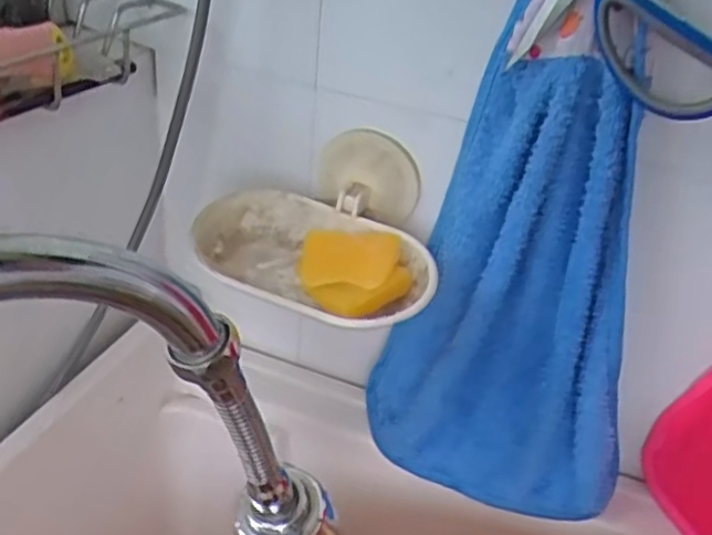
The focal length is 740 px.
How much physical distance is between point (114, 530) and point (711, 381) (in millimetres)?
464

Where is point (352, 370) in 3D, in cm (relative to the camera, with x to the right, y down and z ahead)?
(-0.3, 8.1, 57.5)

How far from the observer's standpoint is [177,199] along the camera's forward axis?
55.6 cm

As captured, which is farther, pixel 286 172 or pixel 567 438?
pixel 286 172

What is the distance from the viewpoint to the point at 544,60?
0.390m

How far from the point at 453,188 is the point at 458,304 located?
8.3cm

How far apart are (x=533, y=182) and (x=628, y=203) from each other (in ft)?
0.173

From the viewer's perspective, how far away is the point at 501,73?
16.06 inches

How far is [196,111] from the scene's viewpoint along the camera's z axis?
50.6 cm

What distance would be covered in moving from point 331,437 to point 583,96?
0.300m

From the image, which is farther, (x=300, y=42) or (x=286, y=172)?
(x=286, y=172)

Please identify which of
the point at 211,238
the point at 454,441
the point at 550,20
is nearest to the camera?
the point at 550,20

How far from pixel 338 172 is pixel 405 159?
1.71 inches

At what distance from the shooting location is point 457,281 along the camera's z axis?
1.565 ft

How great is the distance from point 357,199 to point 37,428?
0.230m

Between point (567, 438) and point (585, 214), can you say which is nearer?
point (585, 214)

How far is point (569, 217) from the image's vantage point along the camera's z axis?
0.416m

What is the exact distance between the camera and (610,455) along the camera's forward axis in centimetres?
47.0

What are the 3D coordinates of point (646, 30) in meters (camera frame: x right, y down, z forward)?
(0.145, -0.118, 0.367)

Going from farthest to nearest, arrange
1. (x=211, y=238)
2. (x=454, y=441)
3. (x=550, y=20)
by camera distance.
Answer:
(x=454, y=441), (x=211, y=238), (x=550, y=20)

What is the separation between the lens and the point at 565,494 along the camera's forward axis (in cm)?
48.9

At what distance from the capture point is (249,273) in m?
0.427

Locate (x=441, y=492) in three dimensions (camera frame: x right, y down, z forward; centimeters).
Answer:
(6.0, 15.8, 51.7)
